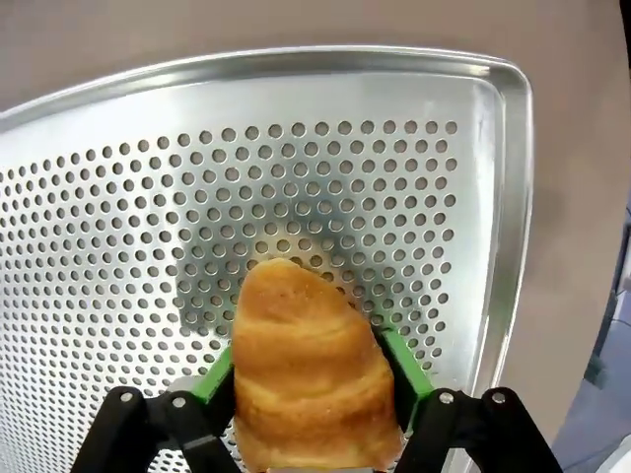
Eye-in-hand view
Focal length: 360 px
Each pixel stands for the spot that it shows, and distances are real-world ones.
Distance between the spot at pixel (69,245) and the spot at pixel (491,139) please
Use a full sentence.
Taking depth into account, the spot at pixel (69,245) and the spot at pixel (491,139) are 7.0 inches apart.
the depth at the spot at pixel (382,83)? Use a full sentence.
The z-distance from the camera to the spot at pixel (382,83) is 4.6 inches.
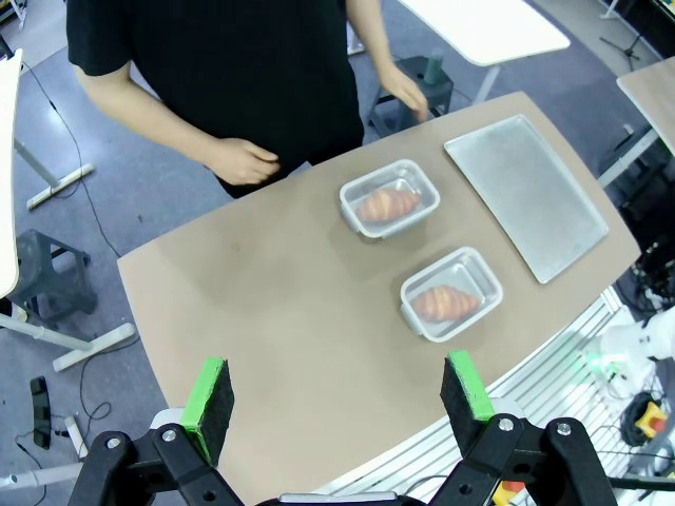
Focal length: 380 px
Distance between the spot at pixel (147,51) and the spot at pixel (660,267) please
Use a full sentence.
Taking depth into account, the spot at pixel (147,51) and the spot at pixel (660,267) are 96.2 inches apart.
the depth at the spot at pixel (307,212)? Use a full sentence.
The z-distance from the camera to the spot at pixel (307,212) is 31.7 inches.
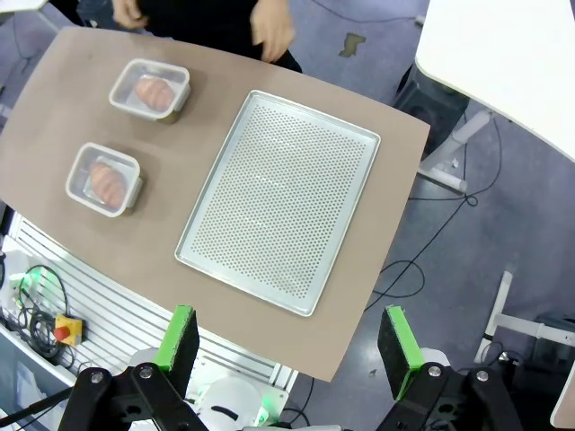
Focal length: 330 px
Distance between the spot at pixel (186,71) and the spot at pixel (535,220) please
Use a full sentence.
Taking depth into account, the spot at pixel (186,71) and the spot at pixel (535,220) are 73.5 inches apart.
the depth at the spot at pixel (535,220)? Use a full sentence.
The z-distance from the camera to the spot at pixel (535,220) is 58.2 inches.
